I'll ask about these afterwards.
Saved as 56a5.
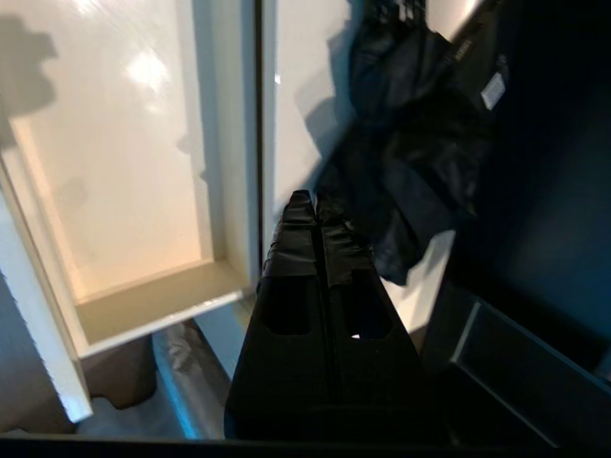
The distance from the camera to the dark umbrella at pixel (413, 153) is 29 cm.
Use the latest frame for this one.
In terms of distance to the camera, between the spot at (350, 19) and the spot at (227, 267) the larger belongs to the spot at (227, 267).
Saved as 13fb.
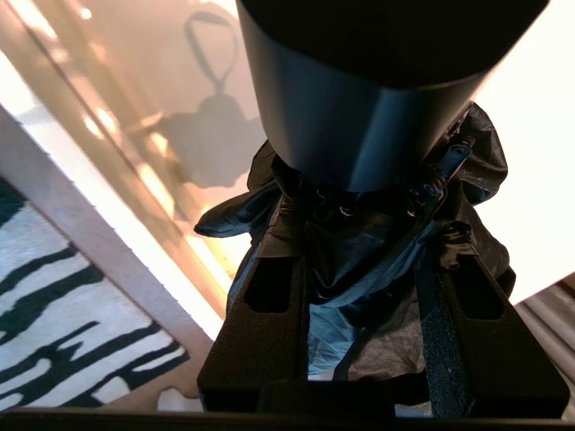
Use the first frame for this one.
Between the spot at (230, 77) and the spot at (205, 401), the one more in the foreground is the spot at (230, 77).
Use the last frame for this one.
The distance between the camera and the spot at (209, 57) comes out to 36 cm.
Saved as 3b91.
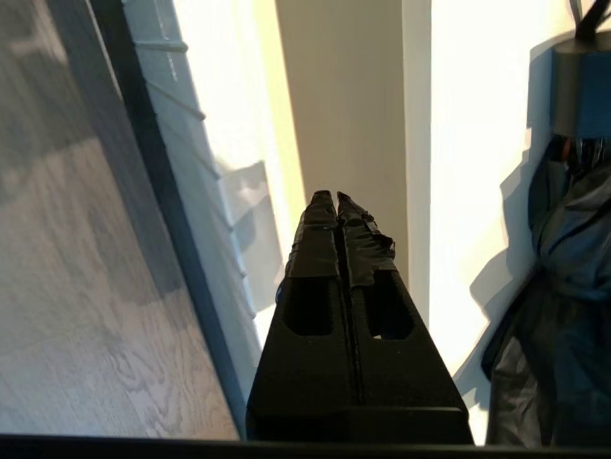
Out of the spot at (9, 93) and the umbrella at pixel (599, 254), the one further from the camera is the spot at (9, 93).
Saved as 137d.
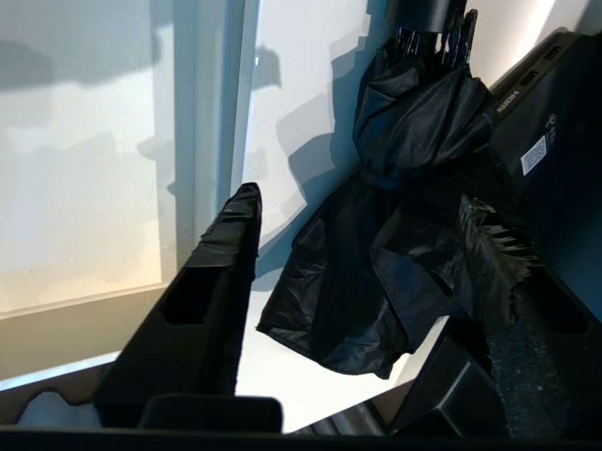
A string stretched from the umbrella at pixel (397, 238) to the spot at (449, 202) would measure 4 cm.
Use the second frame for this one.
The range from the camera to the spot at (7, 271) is 72 cm.
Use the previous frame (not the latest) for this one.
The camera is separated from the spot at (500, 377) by 24 cm.
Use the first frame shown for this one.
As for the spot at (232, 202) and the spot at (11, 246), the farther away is the spot at (232, 202).
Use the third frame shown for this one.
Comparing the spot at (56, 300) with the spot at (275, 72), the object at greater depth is the spot at (56, 300).
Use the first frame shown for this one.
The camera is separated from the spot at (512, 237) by 60 cm.
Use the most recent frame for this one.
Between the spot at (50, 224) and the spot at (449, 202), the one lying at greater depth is the spot at (50, 224).
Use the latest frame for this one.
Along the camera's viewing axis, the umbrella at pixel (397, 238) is 20 cm out.
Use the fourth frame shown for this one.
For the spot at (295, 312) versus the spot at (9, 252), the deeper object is the spot at (9, 252).
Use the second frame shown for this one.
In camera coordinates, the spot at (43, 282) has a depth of 75 cm.
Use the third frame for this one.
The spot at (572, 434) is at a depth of 23 cm.
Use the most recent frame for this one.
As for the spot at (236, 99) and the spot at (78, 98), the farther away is the spot at (78, 98).
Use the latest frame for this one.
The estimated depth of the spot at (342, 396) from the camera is 49 cm.
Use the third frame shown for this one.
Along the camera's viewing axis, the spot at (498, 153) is 20 cm out.
